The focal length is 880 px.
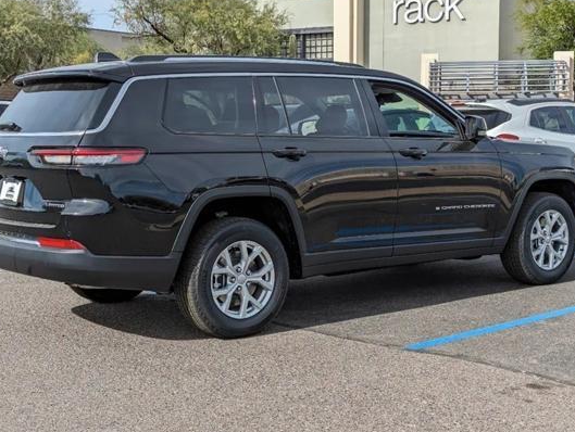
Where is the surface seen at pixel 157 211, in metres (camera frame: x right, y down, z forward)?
(-0.82, -0.03, 5.50)

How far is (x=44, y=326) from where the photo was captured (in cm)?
628

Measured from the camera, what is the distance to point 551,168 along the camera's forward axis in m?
7.78

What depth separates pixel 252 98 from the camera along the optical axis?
6.12 metres

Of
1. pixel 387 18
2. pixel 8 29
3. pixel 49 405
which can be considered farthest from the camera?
pixel 387 18

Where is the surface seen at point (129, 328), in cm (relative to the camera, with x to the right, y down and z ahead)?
(-111, 79, 621)

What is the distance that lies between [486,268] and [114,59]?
4325mm

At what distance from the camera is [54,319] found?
647 centimetres

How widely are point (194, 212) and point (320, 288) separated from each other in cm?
248

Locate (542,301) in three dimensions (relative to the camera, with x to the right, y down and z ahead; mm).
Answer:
(2055, 686, 7114)

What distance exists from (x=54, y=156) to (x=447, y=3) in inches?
1683

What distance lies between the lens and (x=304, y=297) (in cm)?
738

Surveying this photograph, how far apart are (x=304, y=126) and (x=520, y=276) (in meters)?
2.59

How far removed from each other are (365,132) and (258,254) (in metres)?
1.35

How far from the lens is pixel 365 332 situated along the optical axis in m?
6.06

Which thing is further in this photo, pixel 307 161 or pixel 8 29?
pixel 8 29

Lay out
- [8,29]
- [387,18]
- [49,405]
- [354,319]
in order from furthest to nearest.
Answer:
[387,18] → [8,29] → [354,319] → [49,405]

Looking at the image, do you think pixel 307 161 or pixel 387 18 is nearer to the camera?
pixel 307 161

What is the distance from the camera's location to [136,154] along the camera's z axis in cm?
544

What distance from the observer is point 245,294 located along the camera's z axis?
589 centimetres

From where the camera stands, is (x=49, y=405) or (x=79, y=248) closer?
(x=49, y=405)

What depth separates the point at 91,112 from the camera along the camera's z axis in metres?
5.54

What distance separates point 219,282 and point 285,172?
0.89 meters
